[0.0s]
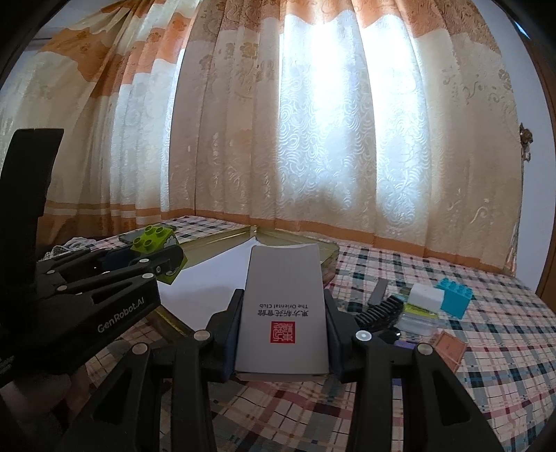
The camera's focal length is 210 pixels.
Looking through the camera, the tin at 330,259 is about 32.9 centimetres away.
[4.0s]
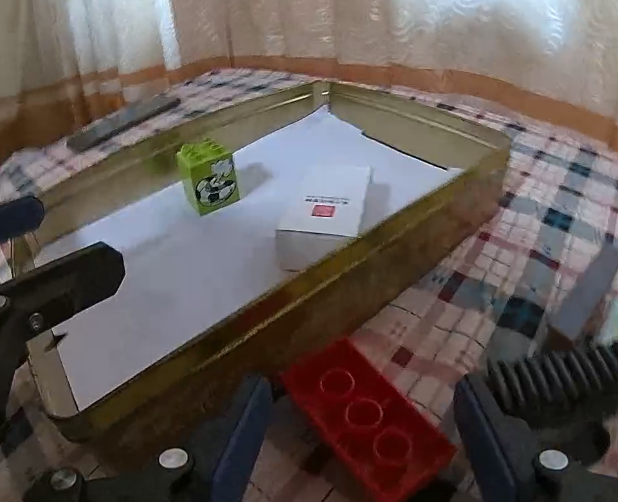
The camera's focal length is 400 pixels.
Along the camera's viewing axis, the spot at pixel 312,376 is 13.9 centimetres out.
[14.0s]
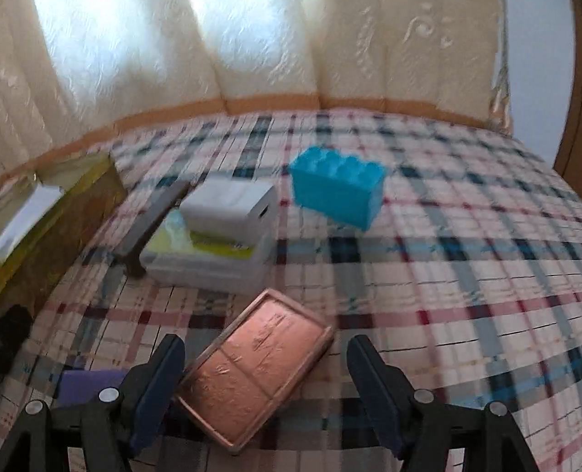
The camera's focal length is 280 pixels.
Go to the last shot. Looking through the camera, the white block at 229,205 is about 14.7 centimetres away.
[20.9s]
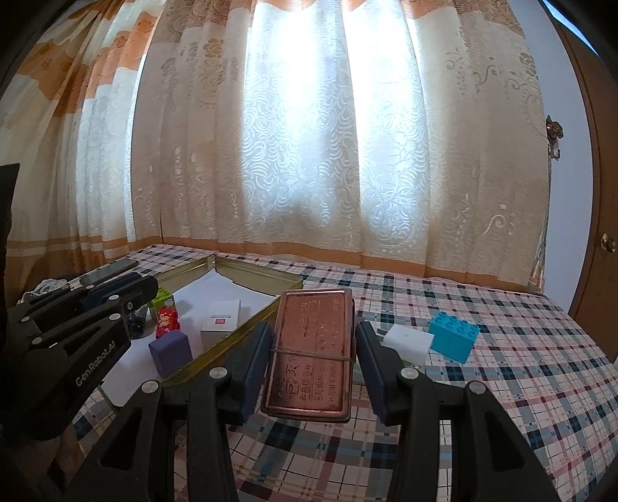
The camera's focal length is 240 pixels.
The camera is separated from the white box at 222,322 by 24.9 centimetres.
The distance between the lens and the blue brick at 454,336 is 23.5 centimetres.
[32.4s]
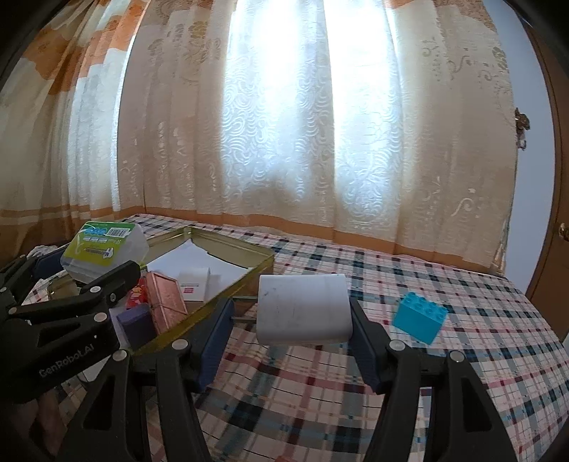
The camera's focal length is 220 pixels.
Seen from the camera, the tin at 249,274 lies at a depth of 24.7 centimetres.
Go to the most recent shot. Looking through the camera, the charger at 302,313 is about 10.1 centimetres away.
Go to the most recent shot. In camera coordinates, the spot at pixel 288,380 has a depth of 17.2 centimetres.
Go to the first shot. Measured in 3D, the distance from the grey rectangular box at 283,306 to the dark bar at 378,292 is 21.9 centimetres.
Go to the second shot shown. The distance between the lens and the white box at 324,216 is 20.4 centimetres.
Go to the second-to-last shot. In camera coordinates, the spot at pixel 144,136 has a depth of 50.0 centimetres.
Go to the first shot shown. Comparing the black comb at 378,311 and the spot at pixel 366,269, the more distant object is the spot at pixel 366,269.
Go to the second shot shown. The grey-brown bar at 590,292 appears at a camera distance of 15.3 centimetres.
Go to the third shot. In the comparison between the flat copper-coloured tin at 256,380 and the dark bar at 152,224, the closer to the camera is the flat copper-coloured tin.
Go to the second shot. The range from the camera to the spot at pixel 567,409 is 10.0 centimetres.
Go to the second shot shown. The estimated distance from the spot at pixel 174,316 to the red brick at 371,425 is 11.8 centimetres.
